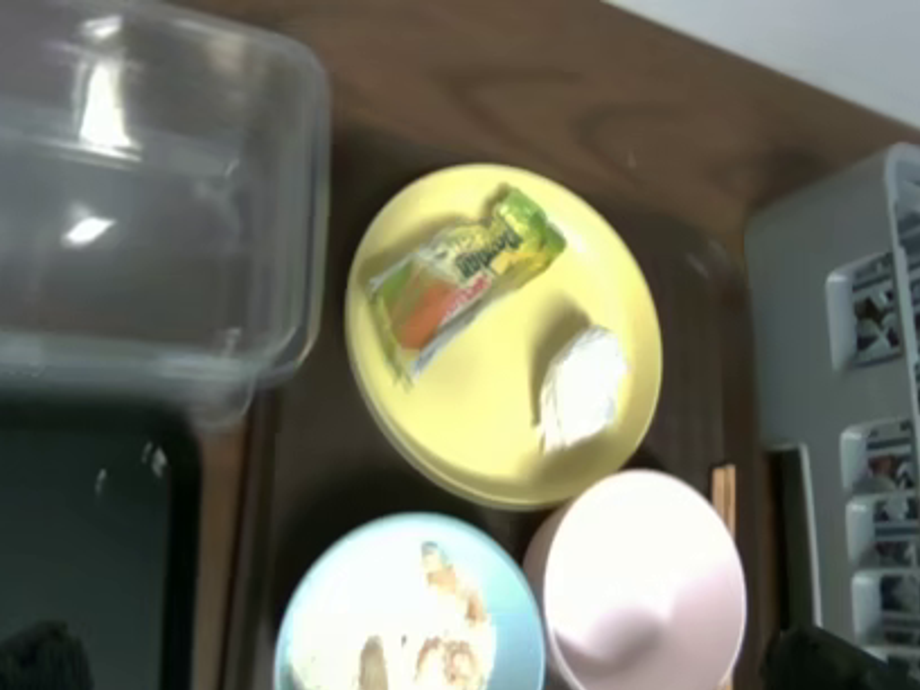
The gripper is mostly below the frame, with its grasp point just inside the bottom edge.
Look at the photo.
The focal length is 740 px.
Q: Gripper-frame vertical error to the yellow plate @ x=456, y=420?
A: 10.1 centimetres down
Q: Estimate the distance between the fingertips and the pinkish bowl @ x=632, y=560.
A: ~32.4 centimetres
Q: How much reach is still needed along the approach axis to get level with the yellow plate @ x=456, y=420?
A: ~26.7 centimetres
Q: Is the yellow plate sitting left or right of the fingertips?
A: right
